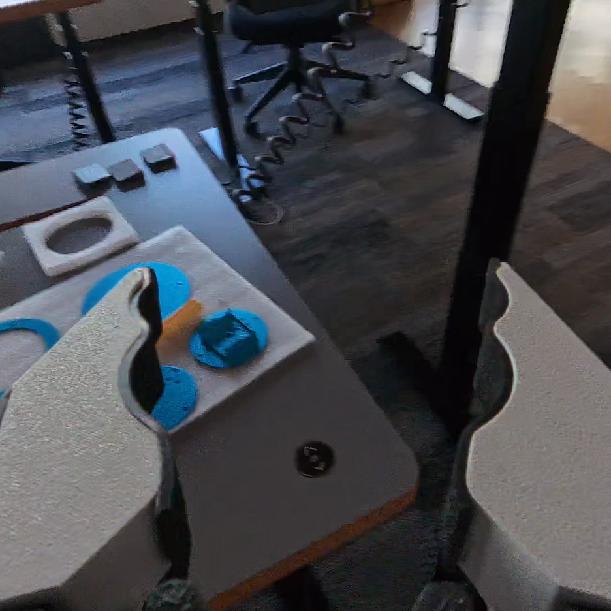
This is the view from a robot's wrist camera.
- Which of these two is further from the camera: the dark table at (273, 484), the large disc at (172, 284)?
A) the large disc
B) the dark table
- A) the large disc
- i need the depth for the point at (536, 136)
A) 418 mm
B) 735 mm
- B) 735 mm
- Can you tell me whether the black desk leg at (511, 104) or the raised block at (230, 339) is closer to the camera?
A) the black desk leg
B) the raised block
- B) the raised block
- does the white foam mat at (281, 335) sit further than 250 mm away from the lens
A) No
B) Yes
- B) Yes
- Which is closest to the camera between the point at (161, 579) and the point at (409, 151)?
A) the point at (161, 579)
B) the point at (409, 151)
- A) the point at (161, 579)
